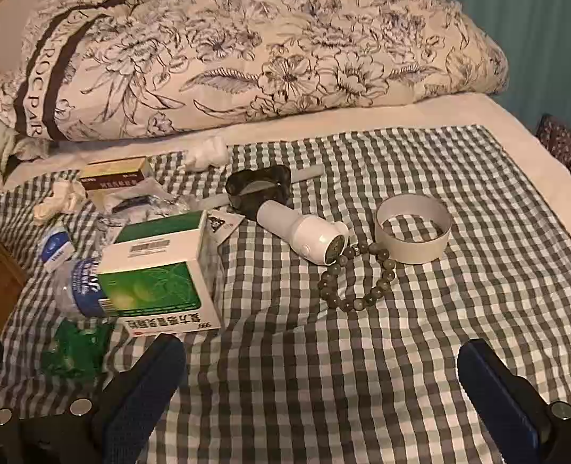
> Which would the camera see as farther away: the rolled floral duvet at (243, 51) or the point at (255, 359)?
the rolled floral duvet at (243, 51)
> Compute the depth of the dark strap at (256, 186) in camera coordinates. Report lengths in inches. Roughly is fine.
approximately 15 inches
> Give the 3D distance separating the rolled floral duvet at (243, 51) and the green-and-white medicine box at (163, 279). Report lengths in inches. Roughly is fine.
approximately 18 inches
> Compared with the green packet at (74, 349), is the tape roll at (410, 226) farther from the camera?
yes
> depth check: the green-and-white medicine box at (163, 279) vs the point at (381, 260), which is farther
the point at (381, 260)
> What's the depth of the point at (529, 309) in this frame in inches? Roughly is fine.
approximately 10 inches
